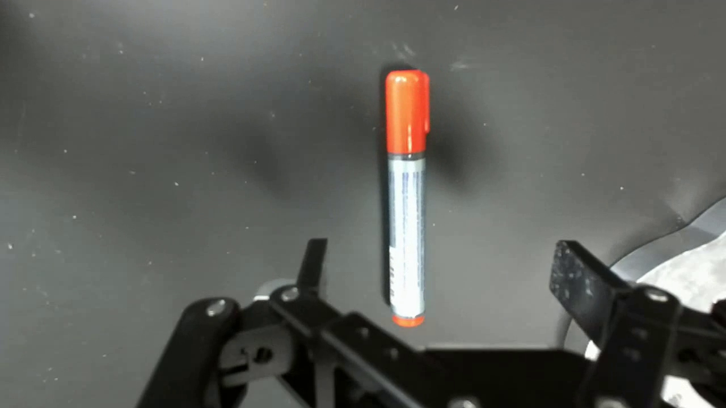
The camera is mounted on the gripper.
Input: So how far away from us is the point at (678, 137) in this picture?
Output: Close to 22.4 centimeters.
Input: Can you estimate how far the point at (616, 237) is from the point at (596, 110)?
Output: Close to 7.6 centimeters.
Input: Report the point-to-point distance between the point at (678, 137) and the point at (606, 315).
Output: Straight line: 15.3 centimeters.
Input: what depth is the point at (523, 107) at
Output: Close to 20.9 centimeters.
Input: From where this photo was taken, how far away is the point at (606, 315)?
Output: Roughly 12.7 centimeters.
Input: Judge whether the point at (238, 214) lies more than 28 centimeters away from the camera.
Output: no
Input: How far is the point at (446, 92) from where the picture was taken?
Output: I'd estimate 20.2 centimeters.
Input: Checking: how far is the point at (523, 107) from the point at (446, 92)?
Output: 4.1 centimeters or so.
